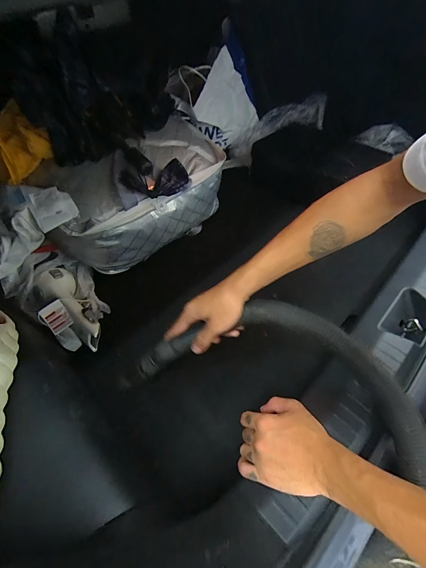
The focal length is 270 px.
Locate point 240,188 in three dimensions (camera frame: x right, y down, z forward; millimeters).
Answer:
(99, -343, 960)

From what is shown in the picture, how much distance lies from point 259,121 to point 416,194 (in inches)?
33.94

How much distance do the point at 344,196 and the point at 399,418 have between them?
0.325 m

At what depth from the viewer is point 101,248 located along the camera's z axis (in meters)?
0.604

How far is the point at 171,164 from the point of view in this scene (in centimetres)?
59.2

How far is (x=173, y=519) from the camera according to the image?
27.6 cm

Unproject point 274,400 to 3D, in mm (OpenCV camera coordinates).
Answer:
(91, 172, 394)

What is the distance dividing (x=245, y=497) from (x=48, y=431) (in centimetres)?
24.6

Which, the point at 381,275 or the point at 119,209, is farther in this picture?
the point at 381,275

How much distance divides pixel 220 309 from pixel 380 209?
25.2 centimetres

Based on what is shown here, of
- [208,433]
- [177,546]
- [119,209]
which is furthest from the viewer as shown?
[119,209]

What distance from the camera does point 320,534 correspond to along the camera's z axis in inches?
12.23

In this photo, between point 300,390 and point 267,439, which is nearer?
point 267,439

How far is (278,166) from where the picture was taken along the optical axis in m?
0.965

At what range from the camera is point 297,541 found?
0.301 meters

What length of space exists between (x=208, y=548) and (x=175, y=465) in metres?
0.203

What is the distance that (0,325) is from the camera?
1.083ft

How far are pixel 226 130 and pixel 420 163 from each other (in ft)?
2.636

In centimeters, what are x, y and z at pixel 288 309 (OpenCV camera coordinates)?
(11.7, 3.9, 41.3)

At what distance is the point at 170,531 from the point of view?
0.254 meters

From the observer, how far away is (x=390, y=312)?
490 mm

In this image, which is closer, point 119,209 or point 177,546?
point 177,546

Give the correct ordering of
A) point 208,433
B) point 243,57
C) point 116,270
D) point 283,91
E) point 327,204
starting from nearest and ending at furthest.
point 327,204, point 208,433, point 116,270, point 243,57, point 283,91
